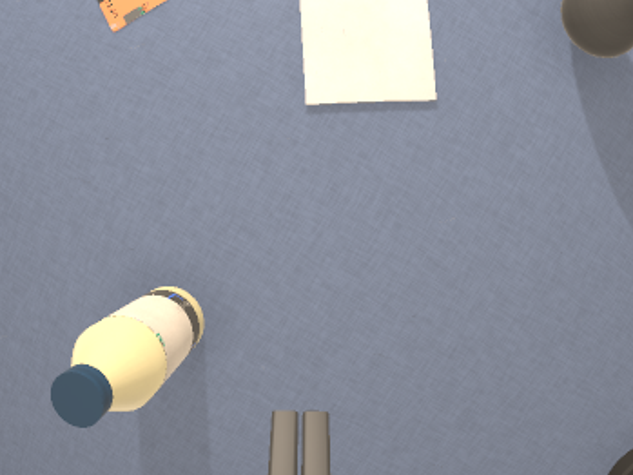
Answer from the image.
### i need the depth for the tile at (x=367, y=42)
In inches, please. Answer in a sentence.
The tile at (x=367, y=42) lies at roughly 14.4 inches from the camera.

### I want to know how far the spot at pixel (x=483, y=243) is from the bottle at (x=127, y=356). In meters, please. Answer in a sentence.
Measured in 3D, the distance from the spot at pixel (x=483, y=243) to the bottle at (x=127, y=356) is 0.264 meters.

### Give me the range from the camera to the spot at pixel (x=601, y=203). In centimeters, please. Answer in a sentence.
From where the picture was taken, the spot at pixel (x=601, y=203) is about 37.5 centimeters away.

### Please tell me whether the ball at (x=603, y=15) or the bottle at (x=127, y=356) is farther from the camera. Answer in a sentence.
Of the ball at (x=603, y=15) and the bottle at (x=127, y=356), the camera is farther from the ball.

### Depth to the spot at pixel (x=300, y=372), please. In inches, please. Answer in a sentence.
The spot at pixel (x=300, y=372) lies at roughly 15.5 inches from the camera.

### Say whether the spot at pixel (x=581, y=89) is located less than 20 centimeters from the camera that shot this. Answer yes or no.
no

